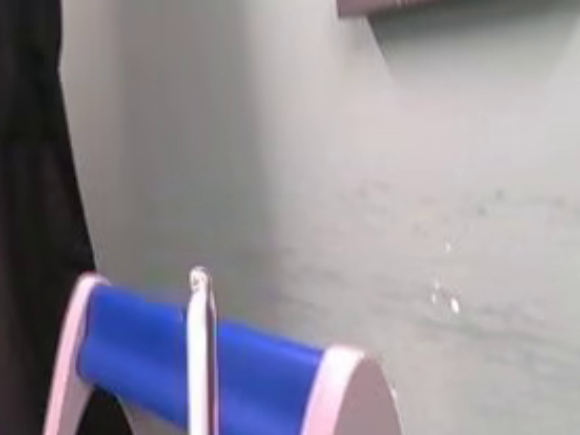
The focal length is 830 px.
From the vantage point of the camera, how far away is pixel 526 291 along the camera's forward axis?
775mm

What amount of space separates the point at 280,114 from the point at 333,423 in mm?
665

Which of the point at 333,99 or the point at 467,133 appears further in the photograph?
the point at 333,99

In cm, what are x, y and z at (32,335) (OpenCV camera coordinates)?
(-34.4, 15.7, 106.4)

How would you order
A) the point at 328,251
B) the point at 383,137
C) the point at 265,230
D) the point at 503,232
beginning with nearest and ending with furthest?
the point at 503,232, the point at 383,137, the point at 328,251, the point at 265,230

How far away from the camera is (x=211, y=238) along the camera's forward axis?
116.3 centimetres

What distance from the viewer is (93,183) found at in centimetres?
142.2

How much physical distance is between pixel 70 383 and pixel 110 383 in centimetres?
5.5

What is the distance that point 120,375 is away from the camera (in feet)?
1.822

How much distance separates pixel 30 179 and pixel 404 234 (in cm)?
51.0

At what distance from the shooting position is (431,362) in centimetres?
87.0

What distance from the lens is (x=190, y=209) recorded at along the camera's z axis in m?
1.192

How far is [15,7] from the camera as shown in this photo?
1.070 meters

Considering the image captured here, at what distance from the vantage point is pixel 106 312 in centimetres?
58.3

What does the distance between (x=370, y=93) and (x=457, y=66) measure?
0.365 feet

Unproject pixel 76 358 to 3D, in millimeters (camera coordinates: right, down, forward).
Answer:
(-160, 106, 603)

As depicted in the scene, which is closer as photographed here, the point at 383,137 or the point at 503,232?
the point at 503,232

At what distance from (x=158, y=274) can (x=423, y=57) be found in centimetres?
60.4

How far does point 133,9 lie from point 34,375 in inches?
22.45

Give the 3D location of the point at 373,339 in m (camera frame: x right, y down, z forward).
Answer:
(0.089, 0.136, 0.934)

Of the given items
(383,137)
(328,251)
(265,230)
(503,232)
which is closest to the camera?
(503,232)

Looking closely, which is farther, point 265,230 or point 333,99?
point 265,230

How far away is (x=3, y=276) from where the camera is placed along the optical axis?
3.341 feet
